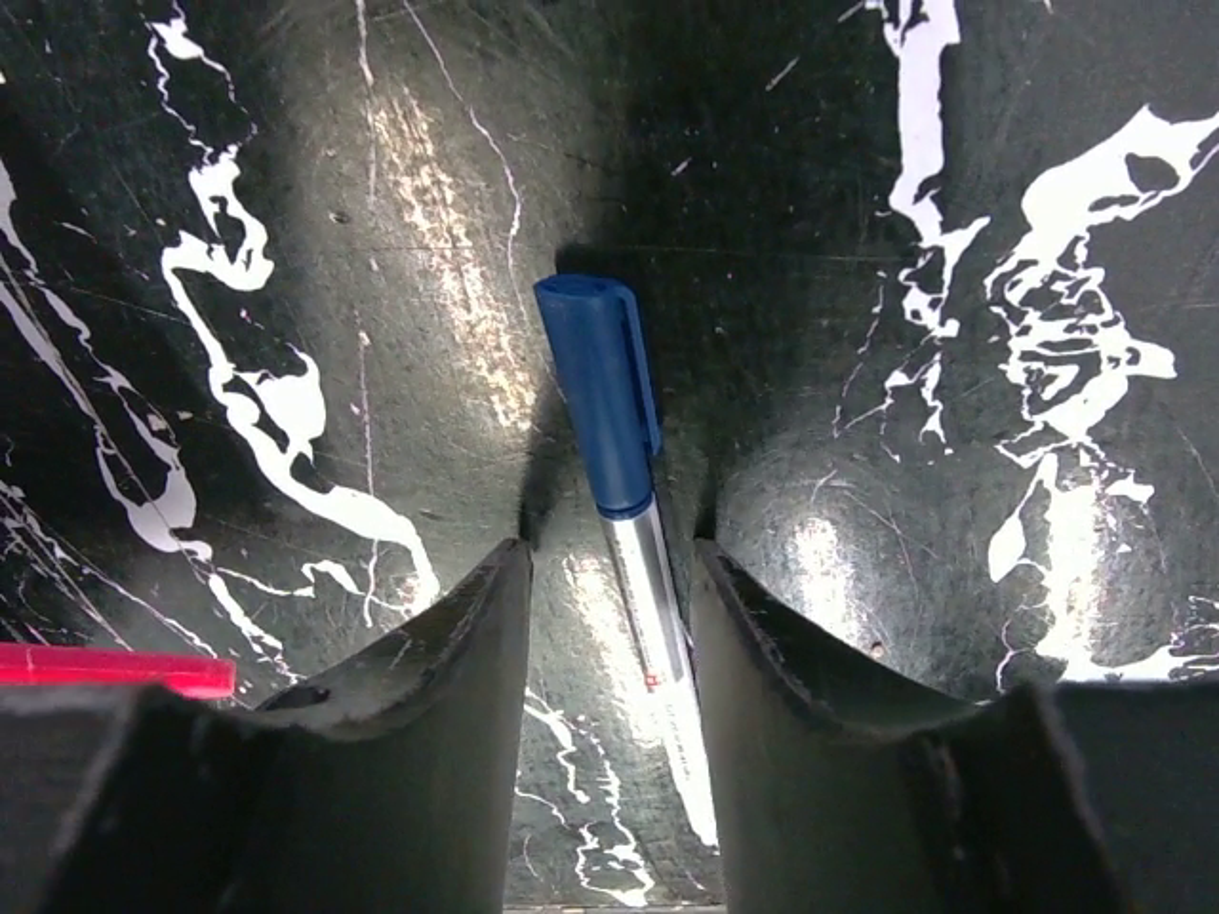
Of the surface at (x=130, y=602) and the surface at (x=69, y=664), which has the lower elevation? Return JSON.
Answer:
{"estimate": "surface at (x=130, y=602)"}
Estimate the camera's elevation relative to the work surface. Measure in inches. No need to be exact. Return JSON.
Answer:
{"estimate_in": 4}
